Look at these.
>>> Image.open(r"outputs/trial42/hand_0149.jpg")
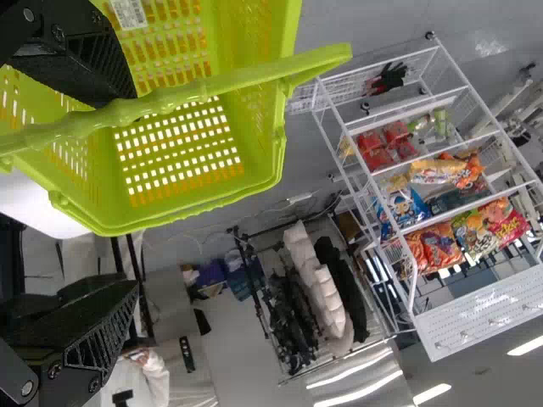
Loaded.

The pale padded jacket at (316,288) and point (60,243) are 2.20 m apart.
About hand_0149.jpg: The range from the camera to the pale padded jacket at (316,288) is 3.22 m.
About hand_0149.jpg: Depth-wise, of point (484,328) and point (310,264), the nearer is point (484,328).
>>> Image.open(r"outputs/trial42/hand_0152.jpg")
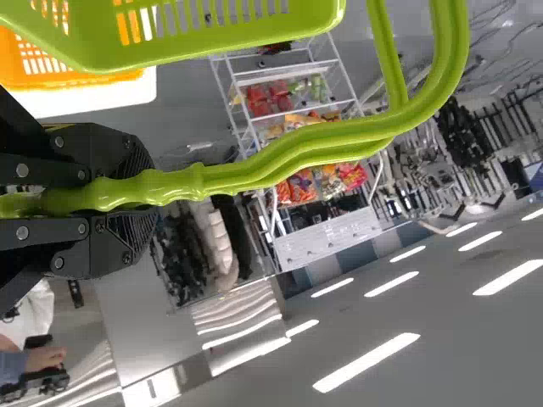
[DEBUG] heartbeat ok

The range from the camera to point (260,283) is 4.12 m.
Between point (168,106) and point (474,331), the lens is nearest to point (168,106).
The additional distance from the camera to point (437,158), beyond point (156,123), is 0.62 m.
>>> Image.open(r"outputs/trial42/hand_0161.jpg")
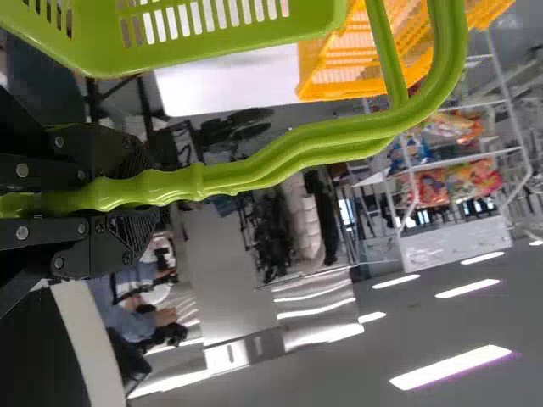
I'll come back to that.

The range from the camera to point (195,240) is 5.07 m.
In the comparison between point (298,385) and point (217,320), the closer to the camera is point (298,385).
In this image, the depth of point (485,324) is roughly 4.18 m.
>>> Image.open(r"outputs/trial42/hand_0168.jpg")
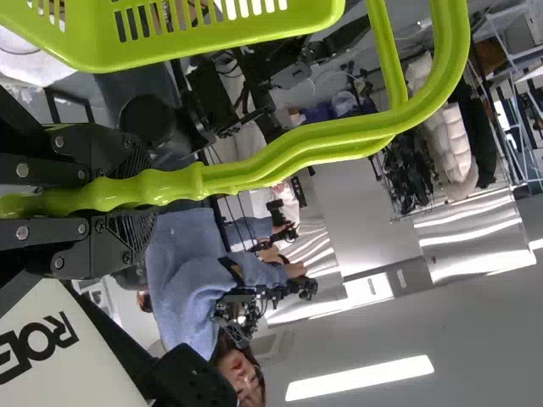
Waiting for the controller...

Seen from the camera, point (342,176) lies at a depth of 4.85 m.
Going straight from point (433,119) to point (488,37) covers 1.17 m.
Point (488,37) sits 3.25 m from the camera.
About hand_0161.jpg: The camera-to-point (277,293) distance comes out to 3.98 m.
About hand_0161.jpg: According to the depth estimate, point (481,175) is 1.91 m from the camera.
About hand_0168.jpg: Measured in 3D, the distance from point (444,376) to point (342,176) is 2.89 m.
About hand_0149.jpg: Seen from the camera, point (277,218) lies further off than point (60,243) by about 1.27 m.
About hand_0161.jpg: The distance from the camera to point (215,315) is 4.93 m.
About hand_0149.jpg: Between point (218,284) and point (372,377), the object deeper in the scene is point (218,284).
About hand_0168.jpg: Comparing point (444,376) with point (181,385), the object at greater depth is point (444,376).
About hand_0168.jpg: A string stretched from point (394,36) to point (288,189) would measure 1.79 m.
